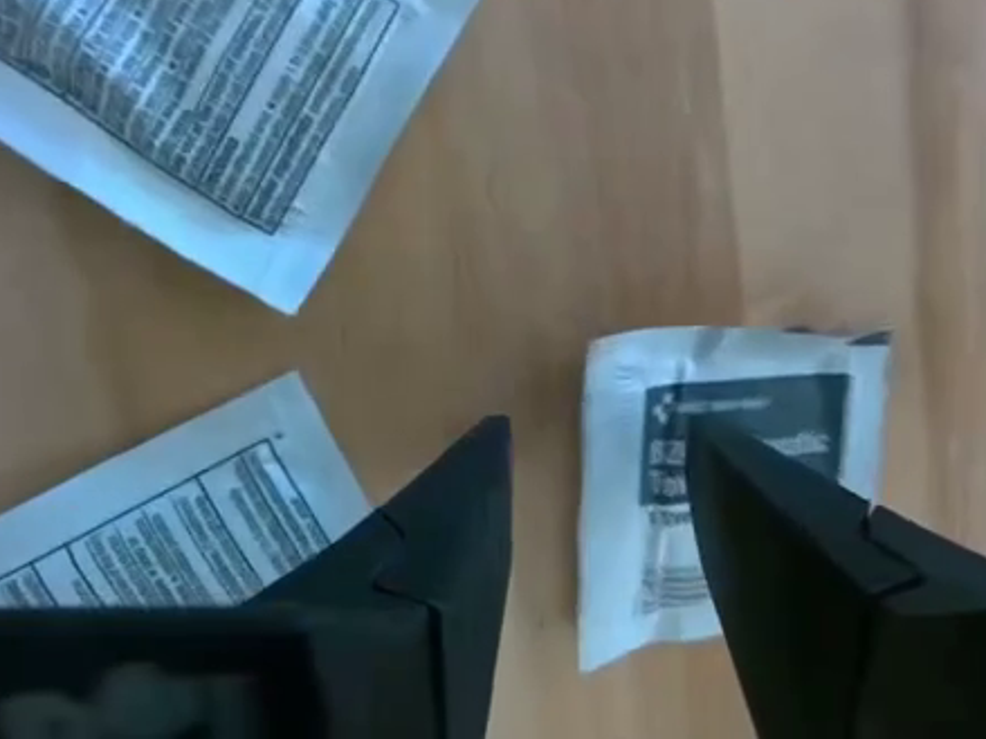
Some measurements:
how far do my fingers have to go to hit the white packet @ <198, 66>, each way left by 5.4 centimetres, up by 5.5 centimetres and back by 0.0 centimetres
